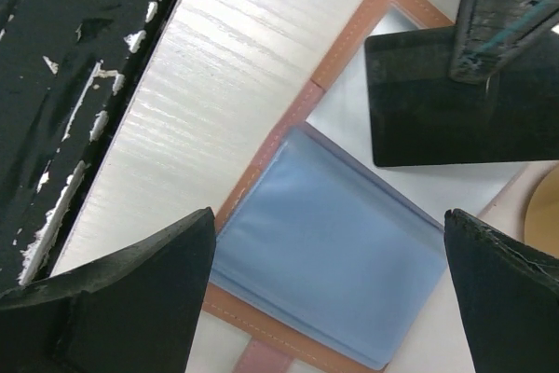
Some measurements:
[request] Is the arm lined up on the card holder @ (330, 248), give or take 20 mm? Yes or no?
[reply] No.
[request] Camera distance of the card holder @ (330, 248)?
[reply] 177 mm.
